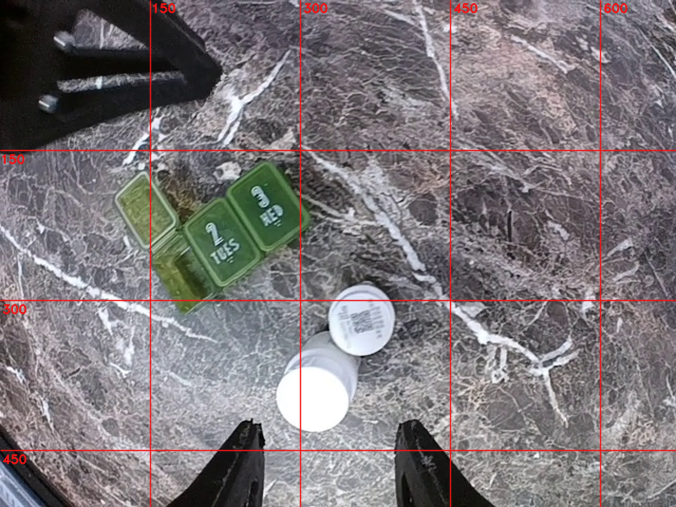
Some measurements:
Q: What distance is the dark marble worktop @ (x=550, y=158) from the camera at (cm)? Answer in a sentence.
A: From where the picture was taken, the dark marble worktop @ (x=550, y=158) is about 18 centimetres away.
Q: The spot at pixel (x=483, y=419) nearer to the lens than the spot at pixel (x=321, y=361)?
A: No
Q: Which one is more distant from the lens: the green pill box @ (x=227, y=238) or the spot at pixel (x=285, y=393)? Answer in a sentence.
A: Of the green pill box @ (x=227, y=238) and the spot at pixel (x=285, y=393), the one with the larger depth is the green pill box @ (x=227, y=238).
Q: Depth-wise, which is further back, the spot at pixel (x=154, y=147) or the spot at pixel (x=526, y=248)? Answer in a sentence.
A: Of the spot at pixel (x=154, y=147) and the spot at pixel (x=526, y=248), the one with the larger depth is the spot at pixel (x=154, y=147).
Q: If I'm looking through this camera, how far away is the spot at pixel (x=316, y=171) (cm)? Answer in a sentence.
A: Along the camera's viewing axis, the spot at pixel (x=316, y=171) is 19 centimetres out.
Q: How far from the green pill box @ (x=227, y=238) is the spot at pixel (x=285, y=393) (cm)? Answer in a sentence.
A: Measured point to point, the spot at pixel (x=285, y=393) and the green pill box @ (x=227, y=238) are 8 centimetres apart.
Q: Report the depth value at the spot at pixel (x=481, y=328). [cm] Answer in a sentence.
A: Relative to the camera, the spot at pixel (x=481, y=328) sits at a depth of 18 centimetres.
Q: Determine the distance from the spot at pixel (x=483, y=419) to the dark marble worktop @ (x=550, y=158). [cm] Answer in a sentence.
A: The spot at pixel (x=483, y=419) and the dark marble worktop @ (x=550, y=158) sit about 15 centimetres from each other.
